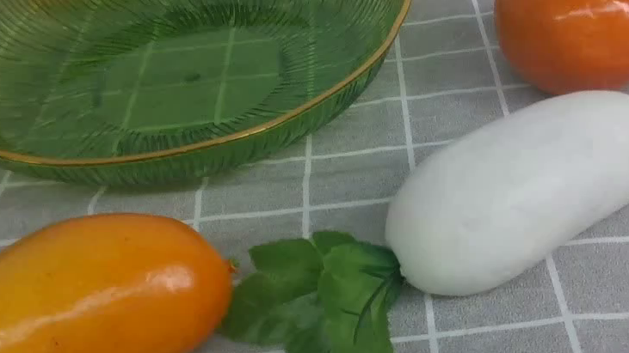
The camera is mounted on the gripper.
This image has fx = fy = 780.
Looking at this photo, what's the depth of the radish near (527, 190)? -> 26.2 cm
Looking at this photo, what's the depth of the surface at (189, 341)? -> 26.4 cm
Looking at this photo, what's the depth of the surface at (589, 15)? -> 32.8 cm
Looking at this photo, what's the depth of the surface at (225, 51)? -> 46.3 cm
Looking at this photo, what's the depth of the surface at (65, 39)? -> 49.2 cm
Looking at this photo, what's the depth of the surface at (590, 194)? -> 27.3 cm
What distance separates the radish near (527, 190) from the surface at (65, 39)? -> 33.1 cm
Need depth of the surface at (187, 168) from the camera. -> 34.3 cm
